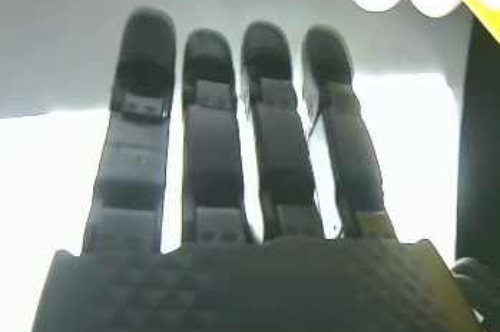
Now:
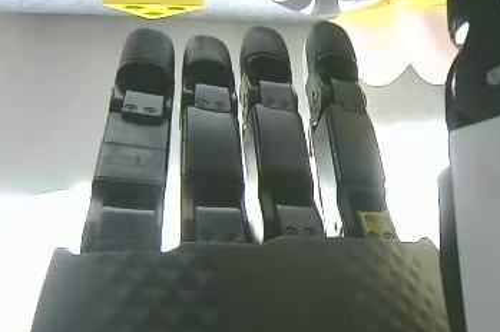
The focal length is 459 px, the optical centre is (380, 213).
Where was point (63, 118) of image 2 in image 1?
[39, 39]
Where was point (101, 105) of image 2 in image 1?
[79, 28]
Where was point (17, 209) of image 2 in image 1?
out of view
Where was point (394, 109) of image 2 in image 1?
[383, 56]
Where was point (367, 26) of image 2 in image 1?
out of view
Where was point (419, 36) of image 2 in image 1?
out of view
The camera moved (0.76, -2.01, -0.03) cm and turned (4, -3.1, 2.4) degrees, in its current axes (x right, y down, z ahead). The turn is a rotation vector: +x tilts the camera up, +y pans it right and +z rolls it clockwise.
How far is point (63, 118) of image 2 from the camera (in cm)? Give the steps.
In image 1: (39, 39)
Lens distortion: too large to triangulate
Depth ~ 33.7 cm
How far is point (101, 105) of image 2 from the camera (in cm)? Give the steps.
In image 1: (79, 28)
Lens distortion: too large to triangulate
Depth ~ 35.1 cm
